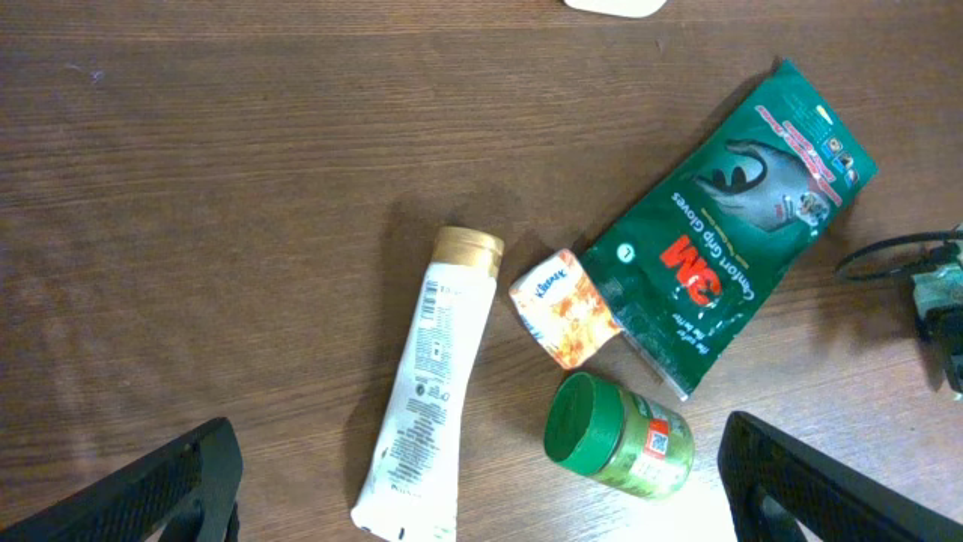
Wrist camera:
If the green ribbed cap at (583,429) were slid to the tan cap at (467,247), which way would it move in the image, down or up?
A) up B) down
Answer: A) up
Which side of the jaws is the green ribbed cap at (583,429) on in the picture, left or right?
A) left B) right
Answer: B) right
